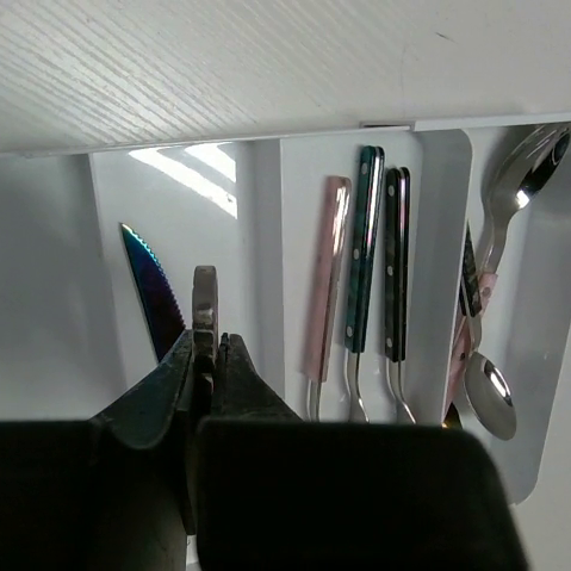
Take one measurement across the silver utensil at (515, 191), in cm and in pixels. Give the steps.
True size ≈ 2.6 cm
Edge pixels: (494, 179), (530, 200)
Apparent size = √((530 − 494)² + (200 − 179)²) = 42 px
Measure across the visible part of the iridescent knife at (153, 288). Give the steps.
True size ≈ 1.5 cm
Edge pixels: (139, 293), (169, 284)
Apparent size = √((169 − 139)² + (293 − 284)²) = 31 px
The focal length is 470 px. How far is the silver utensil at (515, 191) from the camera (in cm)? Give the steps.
Distance = focal length × true size ÷ apparent size = 470 × 2.6 ÷ 42 = 29.1 cm
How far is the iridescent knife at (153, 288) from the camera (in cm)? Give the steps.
Distance = focal length × true size ÷ apparent size = 470 × 1.5 ÷ 31 = 22.7 cm
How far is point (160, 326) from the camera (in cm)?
24.1
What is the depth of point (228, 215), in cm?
23.7
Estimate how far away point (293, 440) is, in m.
0.033
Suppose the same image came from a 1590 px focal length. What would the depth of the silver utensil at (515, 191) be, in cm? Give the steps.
Distance = focal length × true size ÷ apparent size = 1590 × 2.6 ÷ 42 = 98.4 cm
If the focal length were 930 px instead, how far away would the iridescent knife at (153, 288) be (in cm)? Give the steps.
Distance = focal length × true size ÷ apparent size = 930 × 1.5 ÷ 31 = 45.0 cm
